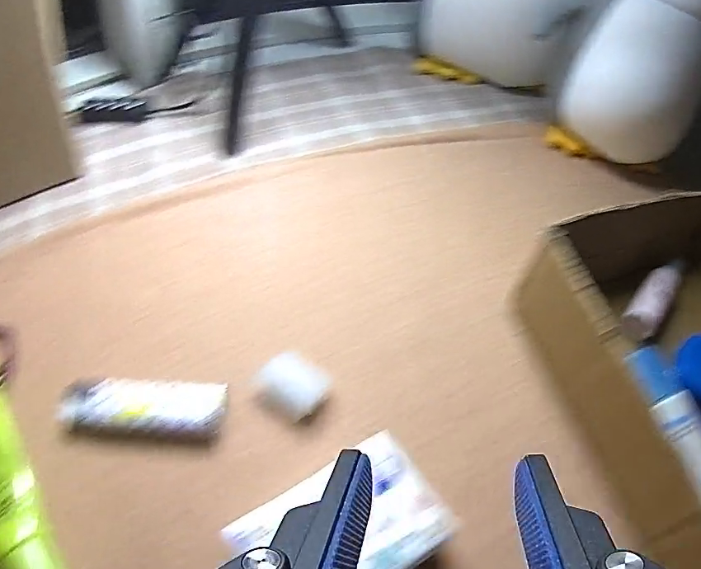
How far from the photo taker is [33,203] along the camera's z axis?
0.314m

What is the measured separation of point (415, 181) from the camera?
13.20 inches

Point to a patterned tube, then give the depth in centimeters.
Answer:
[143, 408], 21.9 centimeters

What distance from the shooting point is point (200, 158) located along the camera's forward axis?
342mm

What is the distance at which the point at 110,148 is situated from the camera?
1.151ft

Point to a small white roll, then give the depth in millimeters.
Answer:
(291, 382), 230 millimeters

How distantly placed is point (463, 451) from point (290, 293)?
12.2 centimetres

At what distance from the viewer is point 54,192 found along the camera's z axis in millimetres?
321

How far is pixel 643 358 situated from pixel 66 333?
30.6cm

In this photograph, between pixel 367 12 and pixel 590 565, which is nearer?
pixel 590 565

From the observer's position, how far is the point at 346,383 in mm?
244

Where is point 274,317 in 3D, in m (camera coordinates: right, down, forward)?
(-0.040, 0.017, 0.265)

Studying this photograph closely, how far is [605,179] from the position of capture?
0.360m

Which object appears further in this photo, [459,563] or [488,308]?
[488,308]

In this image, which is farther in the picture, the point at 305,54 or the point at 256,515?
the point at 305,54

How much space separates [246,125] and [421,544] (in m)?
0.311

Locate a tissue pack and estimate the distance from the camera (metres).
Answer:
(392, 533), 0.175 metres

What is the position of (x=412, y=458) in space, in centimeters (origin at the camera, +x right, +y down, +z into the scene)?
(2.7, 7.9, 22.2)

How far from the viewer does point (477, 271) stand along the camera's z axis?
0.954ft

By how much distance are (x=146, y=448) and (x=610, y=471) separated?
0.226 metres
